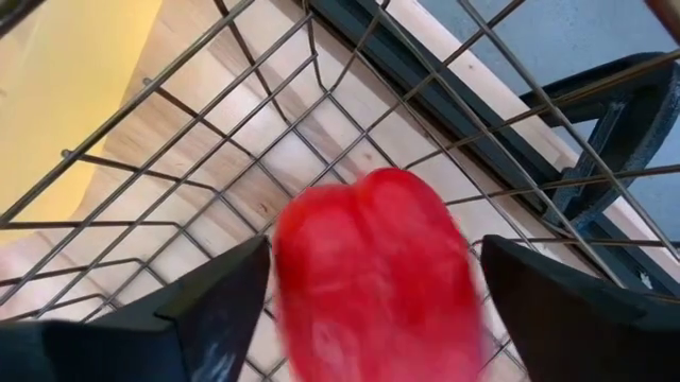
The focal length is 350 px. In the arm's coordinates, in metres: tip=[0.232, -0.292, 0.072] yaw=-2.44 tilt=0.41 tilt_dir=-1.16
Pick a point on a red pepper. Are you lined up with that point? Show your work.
Red pepper: pixel (371, 264)
Going straight down, the gripper lands at: (378, 252)
Offset right in the picture ~ -0.006 m
Offset up in the picture ~ -0.001 m
Picture right, in the arm's axes = (cos(yaw), sin(yaw)) = (cos(-2.44), sin(-2.44)) = (-0.764, -0.645)
Picture up, in the arm's axes = (-sin(yaw), cos(yaw)) = (0.645, -0.764)
Move = offset right * picture right + offset up * picture up = -0.006 * (-0.764, -0.645) + (-0.001) * (0.645, -0.764) = (0.004, 0.005) m
New position = tip + move = (0.232, -0.292) + (0.004, 0.005) = (0.236, -0.287) m
Length of the move = sqrt(0.004**2 + 0.005**2) = 0.006 m
Lined up (within 0.02 m)? 0.006 < 0.02, so yes
